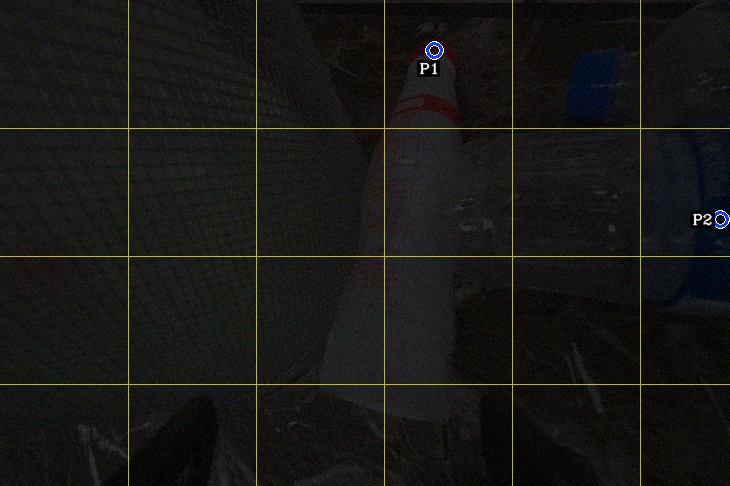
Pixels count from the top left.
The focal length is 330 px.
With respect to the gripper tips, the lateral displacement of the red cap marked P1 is 57 mm right.
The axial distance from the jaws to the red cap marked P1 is 165 mm.
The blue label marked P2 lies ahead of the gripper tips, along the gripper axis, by 21 mm.
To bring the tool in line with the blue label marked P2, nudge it right.
